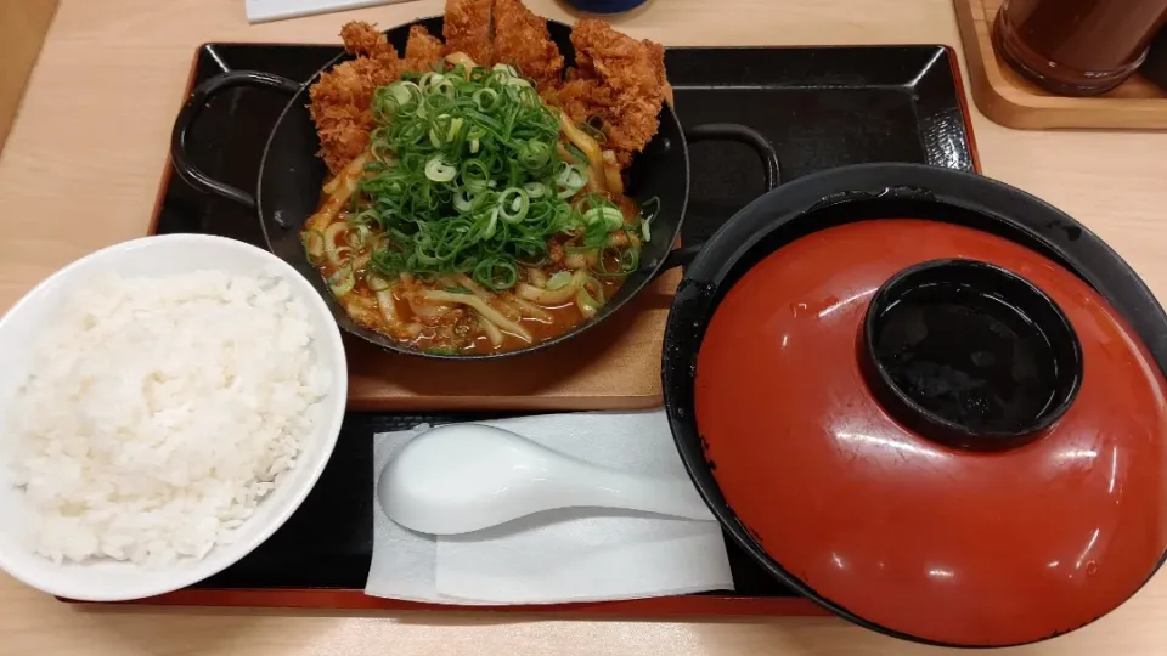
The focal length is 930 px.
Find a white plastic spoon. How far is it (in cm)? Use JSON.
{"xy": [511, 482], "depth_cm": 37.7}
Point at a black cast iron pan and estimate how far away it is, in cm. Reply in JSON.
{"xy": [306, 177], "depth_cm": 44.8}
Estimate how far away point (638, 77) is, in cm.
42.3
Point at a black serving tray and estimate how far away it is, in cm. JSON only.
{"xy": [726, 177], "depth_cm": 48.1}
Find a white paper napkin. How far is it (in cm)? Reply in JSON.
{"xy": [558, 535], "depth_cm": 39.0}
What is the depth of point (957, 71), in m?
0.51
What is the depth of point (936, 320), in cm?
29.0
